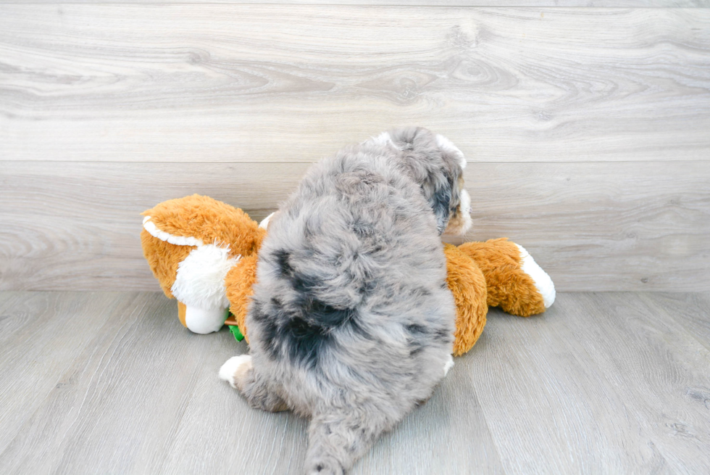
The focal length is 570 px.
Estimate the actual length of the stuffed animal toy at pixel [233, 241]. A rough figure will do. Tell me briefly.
The physical length of the stuffed animal toy at pixel [233, 241] comes to roughly 500 mm.
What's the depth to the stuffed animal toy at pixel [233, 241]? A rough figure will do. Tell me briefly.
The camera sees the stuffed animal toy at pixel [233, 241] at a depth of 703 mm.
